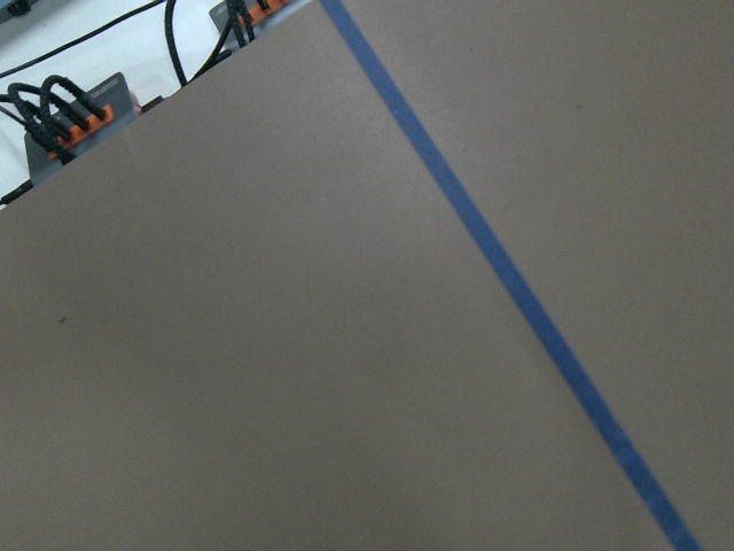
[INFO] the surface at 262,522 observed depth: 25.7 centimeters
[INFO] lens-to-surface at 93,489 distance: 27.2 centimeters
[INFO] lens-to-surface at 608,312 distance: 25.2 centimeters
